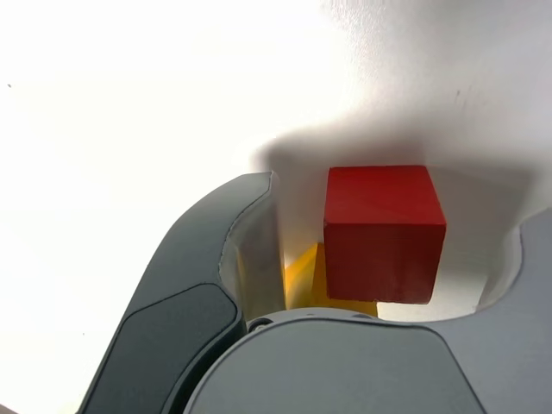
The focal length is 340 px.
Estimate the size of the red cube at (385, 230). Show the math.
True span ≈ 5.4 cm
Opposite edges: (385, 166), (385, 301)
Span in pixels = 301 − 166 = 135 px
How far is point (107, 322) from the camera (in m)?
0.258
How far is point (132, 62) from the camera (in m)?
0.134
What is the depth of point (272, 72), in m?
0.128
